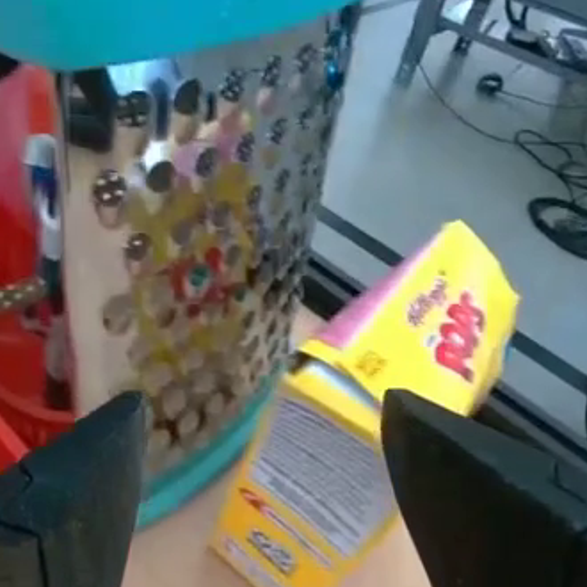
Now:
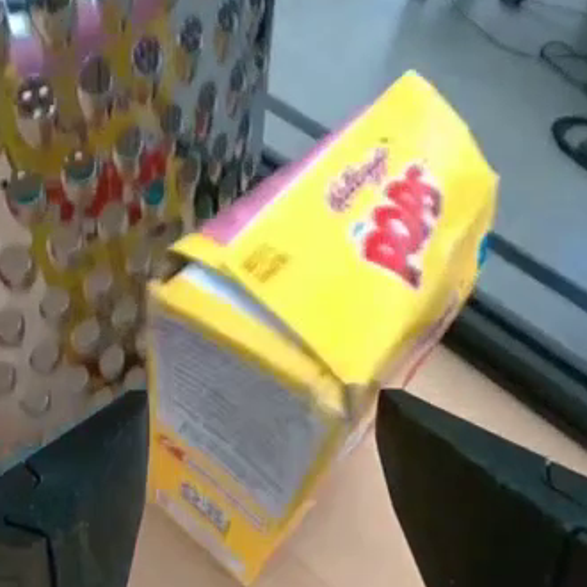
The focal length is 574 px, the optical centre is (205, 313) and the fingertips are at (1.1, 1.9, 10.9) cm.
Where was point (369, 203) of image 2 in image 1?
[436, 320]
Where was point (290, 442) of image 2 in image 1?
[373, 494]
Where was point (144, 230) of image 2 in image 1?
[232, 321]
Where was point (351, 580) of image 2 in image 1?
out of view
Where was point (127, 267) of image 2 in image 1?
[213, 348]
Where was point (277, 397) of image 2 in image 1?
[369, 459]
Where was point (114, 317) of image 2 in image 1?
[197, 388]
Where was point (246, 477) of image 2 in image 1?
[323, 523]
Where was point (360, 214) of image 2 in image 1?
[430, 328]
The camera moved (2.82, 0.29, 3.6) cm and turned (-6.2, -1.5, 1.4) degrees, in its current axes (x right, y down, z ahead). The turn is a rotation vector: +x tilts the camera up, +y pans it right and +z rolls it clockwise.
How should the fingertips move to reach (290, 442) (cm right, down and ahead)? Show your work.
Match in image 1: (373, 494)
Lens distortion: small
Without the rotation = (373, 494) rotated by (6.2, 1.5, -1.4) degrees = (388, 425)
Disparity in x = 388 - 290 = 98 px
Pixels from centre = 388 - 205 = 183 px
Depth = (focal length * move right - pixels from centre * move ahead) / disparity = (574 * 2.82 - 183 * 3.6) / 98 = (1618.68 - 658.8) / 98 = 959.88 / 98 = 9.8 cm
Right of the camera = (x - centre x) * depth / focal length = (290 - 205) * 9.8 / 574 = 1.5 cm
Down from the camera = (y - centre y) * depth / focal length = (442 - 313) * 9.8 / 574 = 2.2 cm
From the fingertips = (right, down, depth) - fingertips = (1.5, 2.2, 9.8) - (1.1, 1.9, 10.9) = (0.4, 0.3, -1.1) cm
Between the fingers? yes
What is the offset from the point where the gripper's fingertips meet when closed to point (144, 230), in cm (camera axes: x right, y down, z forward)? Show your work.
Match in image 1: (232, 321)
Lens distortion: small
Without the rotation = (232, 321) rotated by (6.2, 1.5, -1.4) degrees = (247, 258)
Disparity in x = 247 - 144 = 103 px
Pixels from centre = 247 - 205 = 42 px
Depth = (focal length * move right - pixels from centre * move ahead) / disparity = (574 * 2.82 - 42 * 3.6) / 103 = (1618.68 - 151.2) / 103 = 1467.48 / 103 = 14.2 cm
Right of the camera = (x - centre x) * depth / focal length = (144 - 205) * 14.2 / 574 = -1.5 cm
Down from the camera = (y - centre y) * depth / focal length = (230 - 313) * 14.2 / 574 = -2.1 cm
From the fingertips = (right, down, depth) - fingertips = (-1.5, -2.1, 14.2) - (1.1, 1.9, 10.9) = (-2.6, -4.0, 3.3) cm
Between the fingers? no
